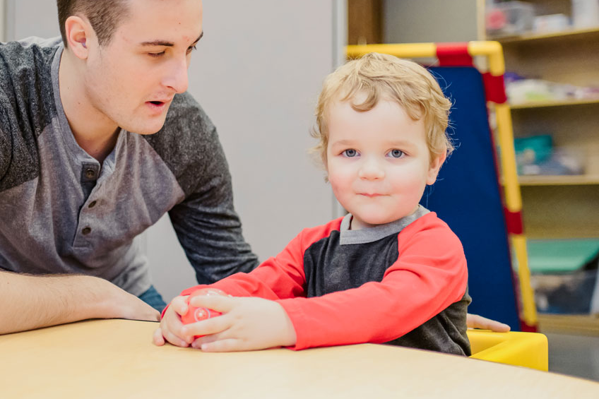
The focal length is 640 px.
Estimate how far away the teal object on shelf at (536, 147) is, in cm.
301.2
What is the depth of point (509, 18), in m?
3.039
